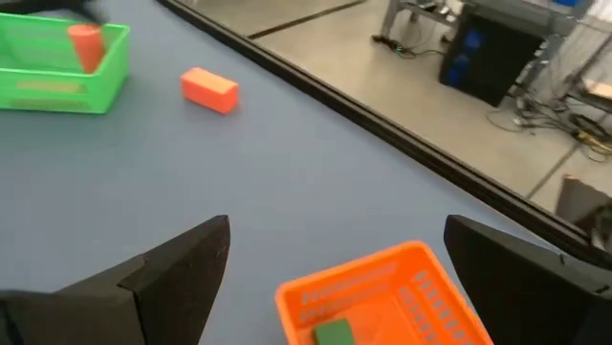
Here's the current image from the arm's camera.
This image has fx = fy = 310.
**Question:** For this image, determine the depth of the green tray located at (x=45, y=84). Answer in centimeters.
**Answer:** 29.6

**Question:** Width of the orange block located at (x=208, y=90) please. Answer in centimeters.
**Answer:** 3.7

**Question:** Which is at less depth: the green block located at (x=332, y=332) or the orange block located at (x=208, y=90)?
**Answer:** green block

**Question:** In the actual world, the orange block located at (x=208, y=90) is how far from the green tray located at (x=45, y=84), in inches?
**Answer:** 6.0

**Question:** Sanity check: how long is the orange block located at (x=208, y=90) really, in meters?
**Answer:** 0.067

